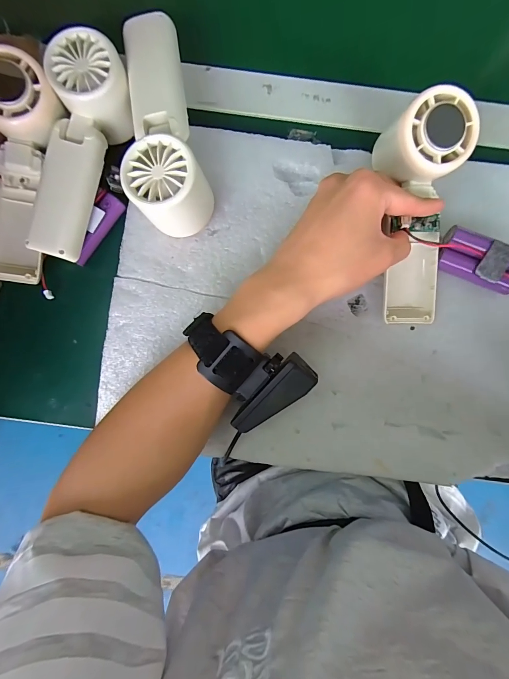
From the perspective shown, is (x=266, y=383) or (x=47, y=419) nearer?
(x=266, y=383)

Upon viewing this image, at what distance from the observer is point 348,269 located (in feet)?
0.662

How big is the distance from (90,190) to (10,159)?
0.215 ft

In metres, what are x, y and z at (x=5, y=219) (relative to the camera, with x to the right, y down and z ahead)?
(-0.208, -0.100, 0.261)

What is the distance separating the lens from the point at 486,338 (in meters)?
0.272

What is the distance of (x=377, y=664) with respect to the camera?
186 millimetres

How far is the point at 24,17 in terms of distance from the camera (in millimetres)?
379

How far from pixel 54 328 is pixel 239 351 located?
0.599ft

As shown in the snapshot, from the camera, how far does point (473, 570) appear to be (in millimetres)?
299

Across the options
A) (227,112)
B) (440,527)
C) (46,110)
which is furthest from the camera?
(440,527)

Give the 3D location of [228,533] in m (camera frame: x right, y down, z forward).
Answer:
(-0.033, 0.243, 0.391)

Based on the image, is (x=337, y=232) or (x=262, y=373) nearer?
(x=337, y=232)

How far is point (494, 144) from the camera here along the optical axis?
0.284 metres

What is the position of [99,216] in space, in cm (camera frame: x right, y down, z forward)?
(-13.0, -10.3, 26.2)

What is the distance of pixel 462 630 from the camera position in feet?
0.664

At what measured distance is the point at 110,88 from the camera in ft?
0.775

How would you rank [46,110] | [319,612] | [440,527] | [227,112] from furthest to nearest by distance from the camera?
[440,527] > [227,112] > [46,110] > [319,612]

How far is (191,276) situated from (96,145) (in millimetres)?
123

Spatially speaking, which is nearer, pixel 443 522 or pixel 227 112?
pixel 227 112

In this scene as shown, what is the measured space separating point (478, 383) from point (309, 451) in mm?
158

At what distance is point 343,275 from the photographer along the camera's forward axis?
201 mm

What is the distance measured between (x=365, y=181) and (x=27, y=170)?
26.4 cm

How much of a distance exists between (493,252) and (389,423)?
0.523 feet
